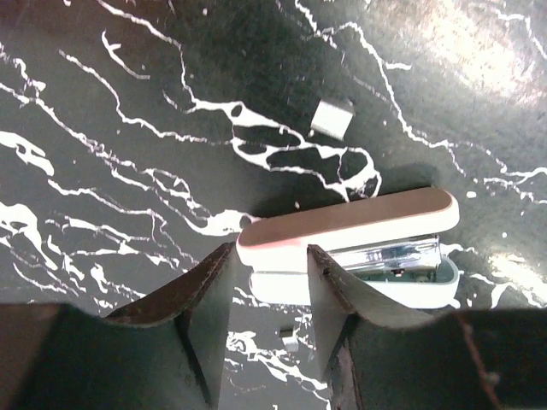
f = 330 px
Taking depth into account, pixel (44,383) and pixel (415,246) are 6 inches apart.
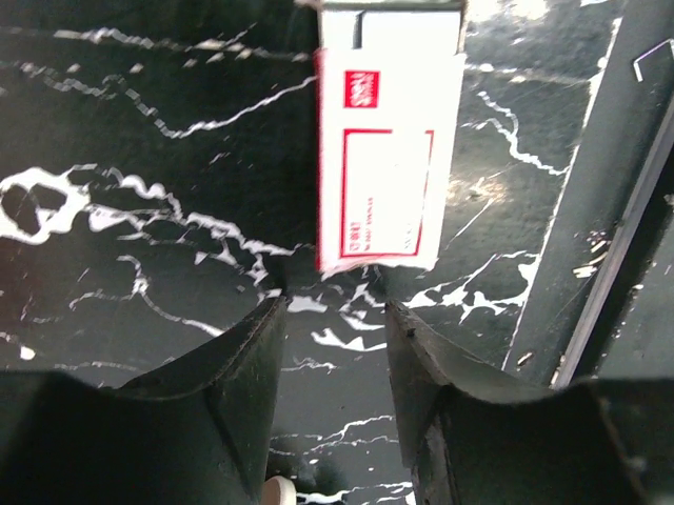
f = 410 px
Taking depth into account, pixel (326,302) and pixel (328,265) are 1 inch apart.
